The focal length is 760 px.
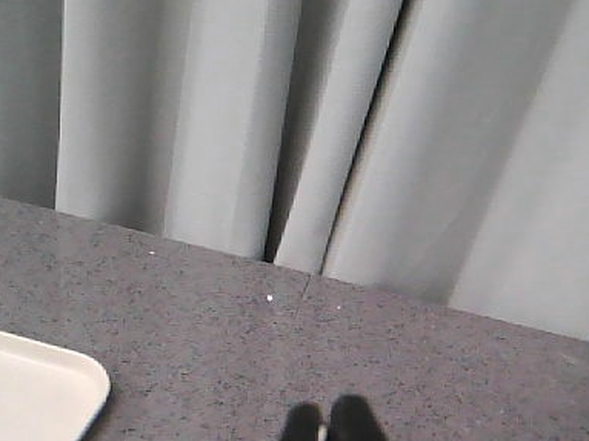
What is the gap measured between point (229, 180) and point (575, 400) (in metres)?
0.319

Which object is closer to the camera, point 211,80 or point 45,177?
point 211,80

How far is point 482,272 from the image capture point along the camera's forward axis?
0.669 m

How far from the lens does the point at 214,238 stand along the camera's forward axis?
0.658 m

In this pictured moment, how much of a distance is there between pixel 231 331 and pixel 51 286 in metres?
0.139

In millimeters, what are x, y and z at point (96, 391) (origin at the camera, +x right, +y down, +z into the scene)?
(-125, 107, 479)

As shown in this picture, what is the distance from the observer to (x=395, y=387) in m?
0.537

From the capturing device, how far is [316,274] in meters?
0.647

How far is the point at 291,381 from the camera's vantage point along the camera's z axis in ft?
1.721

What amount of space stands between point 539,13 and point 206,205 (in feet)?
0.993

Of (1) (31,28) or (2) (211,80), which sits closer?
(2) (211,80)

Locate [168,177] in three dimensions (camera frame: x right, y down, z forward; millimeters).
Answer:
(-111, -38, 673)

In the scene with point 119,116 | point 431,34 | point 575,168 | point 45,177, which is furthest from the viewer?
point 45,177

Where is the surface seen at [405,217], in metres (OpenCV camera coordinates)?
(0.091, -0.003, 0.616)

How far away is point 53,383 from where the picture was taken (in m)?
0.483

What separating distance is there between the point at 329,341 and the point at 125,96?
0.261m

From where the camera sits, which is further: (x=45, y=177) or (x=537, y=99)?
(x=45, y=177)

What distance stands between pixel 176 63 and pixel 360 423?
0.557 metres

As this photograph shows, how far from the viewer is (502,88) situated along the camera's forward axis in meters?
0.580

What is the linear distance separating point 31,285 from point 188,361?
5.49 inches

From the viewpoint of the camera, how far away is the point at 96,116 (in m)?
0.626

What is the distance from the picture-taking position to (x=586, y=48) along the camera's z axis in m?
0.561

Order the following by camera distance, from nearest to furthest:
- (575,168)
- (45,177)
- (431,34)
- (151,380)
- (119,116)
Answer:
(151,380) < (431,34) < (575,168) < (119,116) < (45,177)
